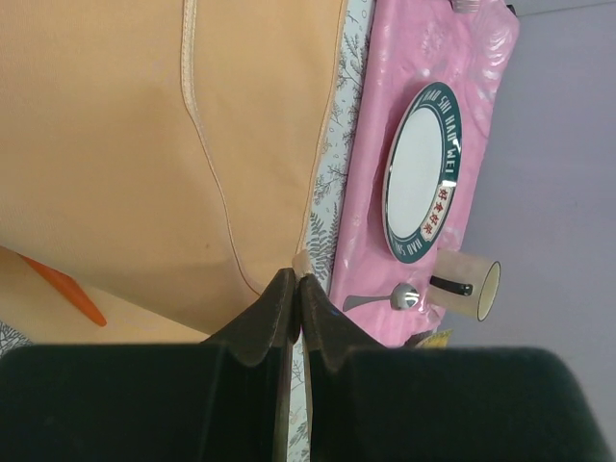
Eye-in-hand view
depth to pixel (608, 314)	572 mm.
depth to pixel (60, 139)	158 mm.
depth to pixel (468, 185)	561 mm.
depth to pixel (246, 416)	44 mm.
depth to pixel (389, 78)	332 mm.
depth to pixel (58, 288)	170 mm.
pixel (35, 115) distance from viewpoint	151 mm.
